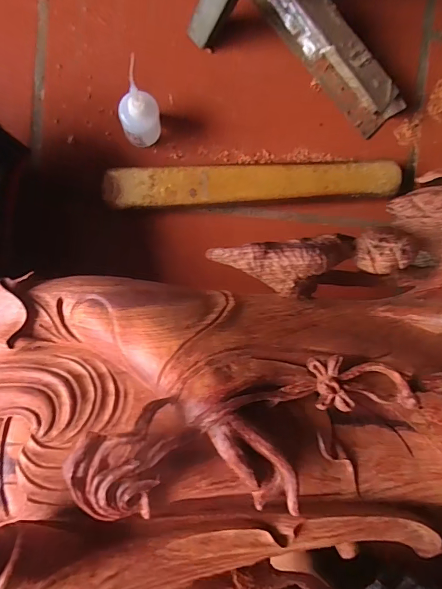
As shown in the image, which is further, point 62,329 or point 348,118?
point 348,118

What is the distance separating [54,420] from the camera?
166 mm

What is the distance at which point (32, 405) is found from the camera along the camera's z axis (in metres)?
0.17

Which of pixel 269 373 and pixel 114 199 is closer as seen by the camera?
pixel 269 373

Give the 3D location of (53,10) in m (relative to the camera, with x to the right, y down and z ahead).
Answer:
(-0.164, -0.278, 0.386)

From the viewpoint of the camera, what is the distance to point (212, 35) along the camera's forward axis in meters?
0.38

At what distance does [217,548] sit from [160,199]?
306mm

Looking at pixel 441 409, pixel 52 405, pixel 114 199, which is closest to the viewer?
pixel 52 405

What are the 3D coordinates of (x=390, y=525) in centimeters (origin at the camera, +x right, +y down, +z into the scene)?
(8.8, 12.1, 20.6)

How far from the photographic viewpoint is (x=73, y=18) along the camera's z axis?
1.269 ft

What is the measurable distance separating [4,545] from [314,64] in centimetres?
46.3

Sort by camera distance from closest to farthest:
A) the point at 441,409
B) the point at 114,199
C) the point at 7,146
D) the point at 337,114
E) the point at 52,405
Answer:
the point at 52,405, the point at 441,409, the point at 7,146, the point at 114,199, the point at 337,114

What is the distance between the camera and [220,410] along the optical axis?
155 mm

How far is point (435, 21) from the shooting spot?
432 mm

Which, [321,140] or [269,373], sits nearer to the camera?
[269,373]

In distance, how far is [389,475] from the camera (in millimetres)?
203

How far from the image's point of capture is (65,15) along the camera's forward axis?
38.6 centimetres

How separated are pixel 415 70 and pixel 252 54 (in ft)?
0.61

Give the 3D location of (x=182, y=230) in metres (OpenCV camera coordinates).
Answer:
(-0.040, -0.067, 0.409)

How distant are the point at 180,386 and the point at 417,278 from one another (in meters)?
0.20

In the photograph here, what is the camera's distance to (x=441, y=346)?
22.0cm

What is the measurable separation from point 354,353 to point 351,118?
1.081ft

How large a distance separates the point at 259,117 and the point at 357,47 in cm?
11.0
